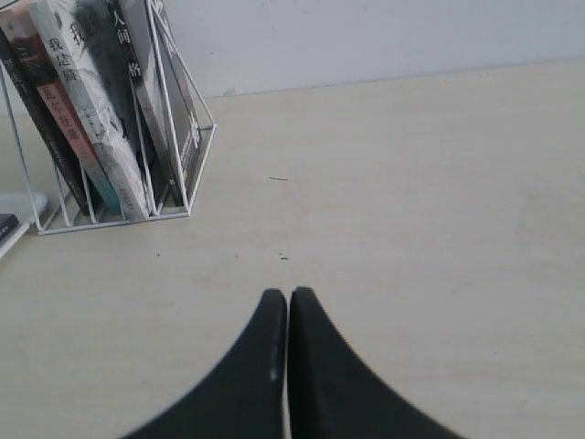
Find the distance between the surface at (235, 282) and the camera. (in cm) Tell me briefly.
Around 37.7 cm.
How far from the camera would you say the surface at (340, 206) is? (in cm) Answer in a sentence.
It's roughly 43.6 cm from the lens.
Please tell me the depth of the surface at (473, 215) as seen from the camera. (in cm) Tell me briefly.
Close to 39.7 cm.
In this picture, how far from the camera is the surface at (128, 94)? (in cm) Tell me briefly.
44.8 cm, roughly.
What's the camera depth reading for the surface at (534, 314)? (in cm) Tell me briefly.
Somewhere near 31.1 cm.
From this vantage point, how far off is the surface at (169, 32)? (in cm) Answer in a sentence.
It's about 48.4 cm away.
